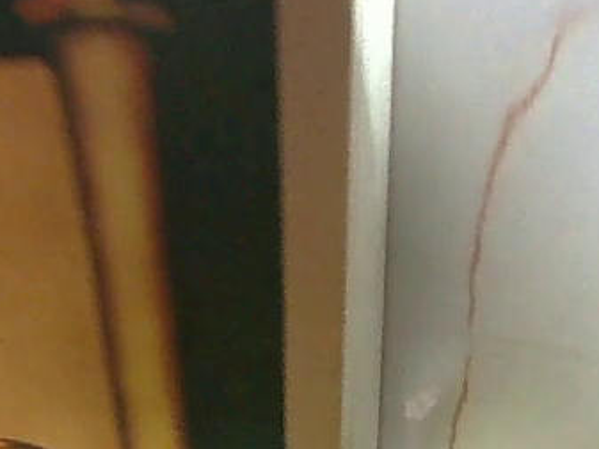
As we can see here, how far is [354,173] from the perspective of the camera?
0.227ft

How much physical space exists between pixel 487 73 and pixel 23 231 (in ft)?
0.18

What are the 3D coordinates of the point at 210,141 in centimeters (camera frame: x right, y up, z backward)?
(-0.9, 0.8, -7.0)

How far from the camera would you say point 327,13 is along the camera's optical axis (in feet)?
0.21

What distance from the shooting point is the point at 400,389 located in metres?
0.09

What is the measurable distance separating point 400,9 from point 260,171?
2.3 cm

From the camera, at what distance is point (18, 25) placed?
0.239 feet

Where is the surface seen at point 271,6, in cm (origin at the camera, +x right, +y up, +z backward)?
(-0.3, 1.9, -6.4)

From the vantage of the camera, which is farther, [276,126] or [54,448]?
[54,448]

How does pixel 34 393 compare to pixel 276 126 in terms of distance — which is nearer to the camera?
pixel 276 126

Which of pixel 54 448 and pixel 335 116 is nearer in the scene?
pixel 335 116

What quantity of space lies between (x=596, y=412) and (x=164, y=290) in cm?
5.3

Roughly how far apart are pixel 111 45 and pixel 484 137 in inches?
1.58

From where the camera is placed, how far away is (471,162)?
0.08 meters

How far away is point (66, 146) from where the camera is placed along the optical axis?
7.6cm

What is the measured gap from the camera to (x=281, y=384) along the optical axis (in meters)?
0.08

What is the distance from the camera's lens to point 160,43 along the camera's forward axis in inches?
2.70

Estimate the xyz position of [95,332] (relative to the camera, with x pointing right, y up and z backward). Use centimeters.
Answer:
(-2.5, -1.3, -8.4)

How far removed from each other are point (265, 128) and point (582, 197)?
0.04 metres

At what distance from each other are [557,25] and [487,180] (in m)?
0.02

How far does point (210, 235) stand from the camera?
74mm
